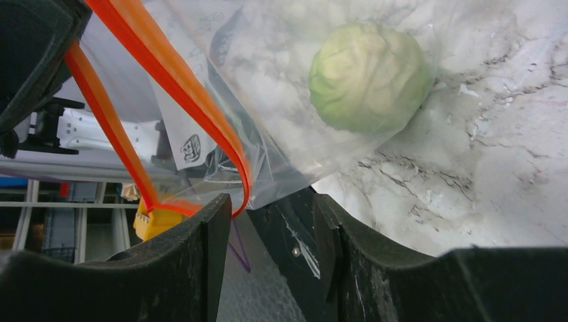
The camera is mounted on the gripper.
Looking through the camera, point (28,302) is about 3.4cm away.
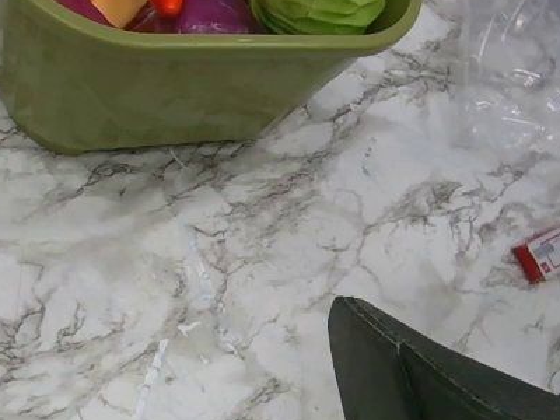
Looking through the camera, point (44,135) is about 39.6cm away.
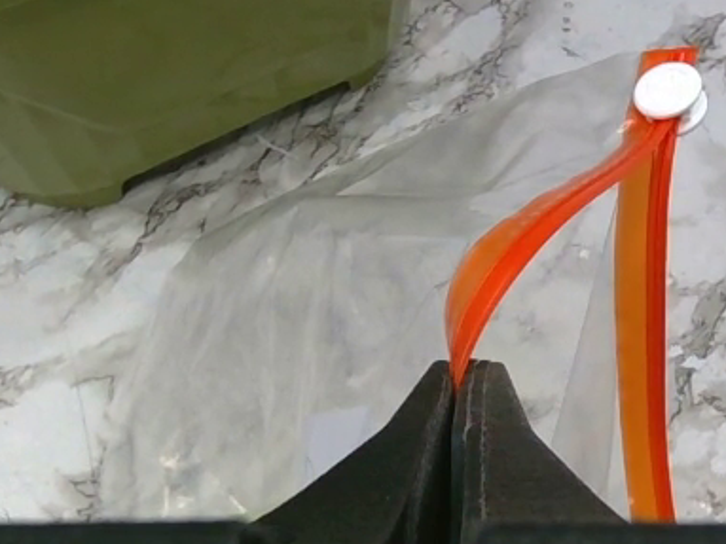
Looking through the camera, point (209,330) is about 39.8cm away.
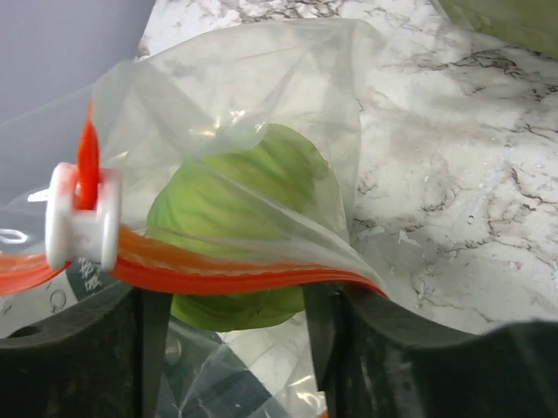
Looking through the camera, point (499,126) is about 24.9cm away.
